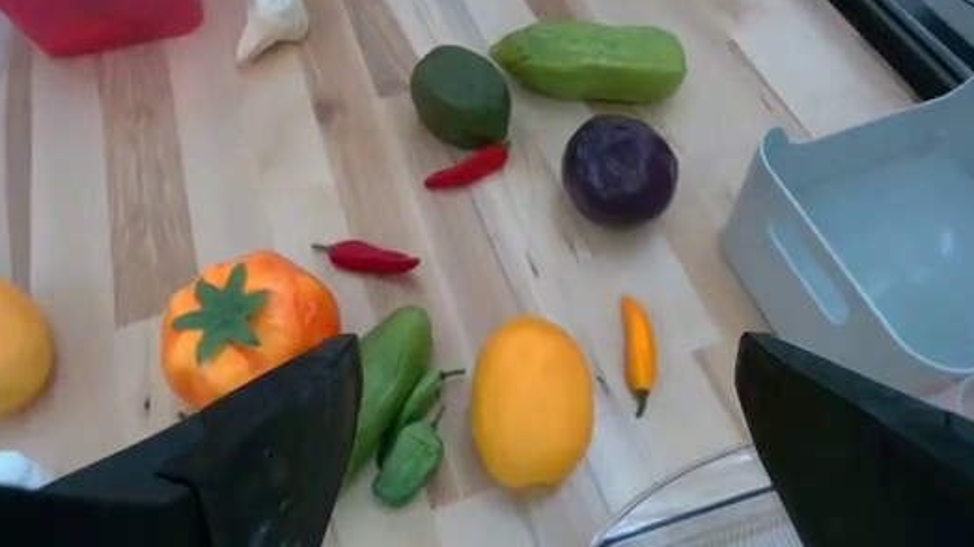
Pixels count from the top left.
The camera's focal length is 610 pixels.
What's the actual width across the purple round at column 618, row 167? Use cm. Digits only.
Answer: 6.3
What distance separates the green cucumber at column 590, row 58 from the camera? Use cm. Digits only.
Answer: 38.2
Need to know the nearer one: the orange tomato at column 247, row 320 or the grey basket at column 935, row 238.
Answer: orange tomato
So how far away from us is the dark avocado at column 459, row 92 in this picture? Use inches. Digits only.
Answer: 14.3
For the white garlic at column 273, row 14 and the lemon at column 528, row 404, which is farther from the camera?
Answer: white garlic
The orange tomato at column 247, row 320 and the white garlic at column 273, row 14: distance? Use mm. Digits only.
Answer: 246
